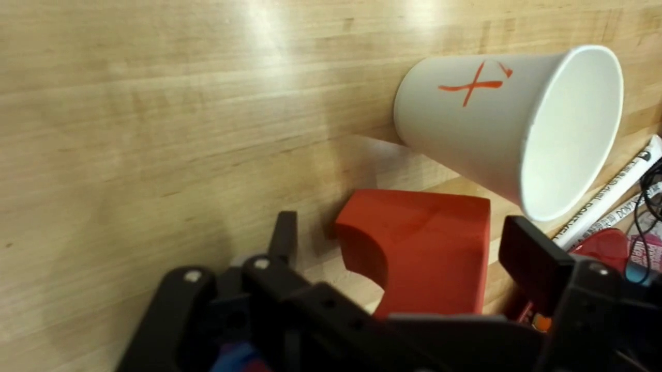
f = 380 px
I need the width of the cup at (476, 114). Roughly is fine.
7 centimeters
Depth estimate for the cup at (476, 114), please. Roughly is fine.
17 centimeters
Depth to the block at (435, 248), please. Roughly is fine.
17 centimeters
